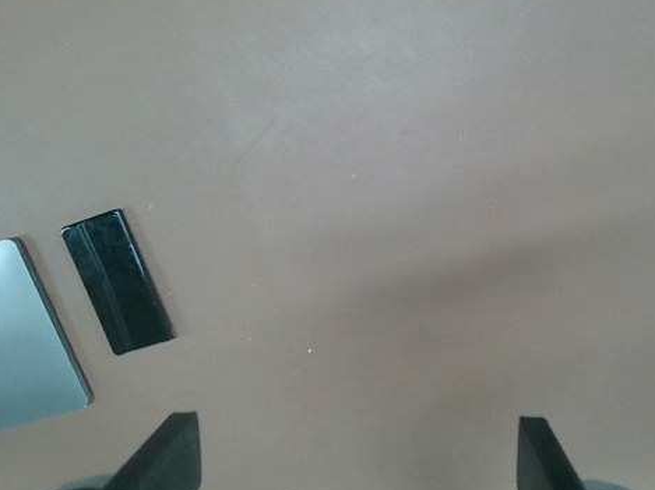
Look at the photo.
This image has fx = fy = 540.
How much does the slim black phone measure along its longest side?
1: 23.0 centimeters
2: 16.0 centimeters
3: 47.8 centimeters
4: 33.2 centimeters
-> 2
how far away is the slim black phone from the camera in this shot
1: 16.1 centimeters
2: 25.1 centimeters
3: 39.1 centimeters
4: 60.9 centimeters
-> 4
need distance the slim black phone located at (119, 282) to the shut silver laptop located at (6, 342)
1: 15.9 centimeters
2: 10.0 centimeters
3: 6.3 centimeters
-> 1
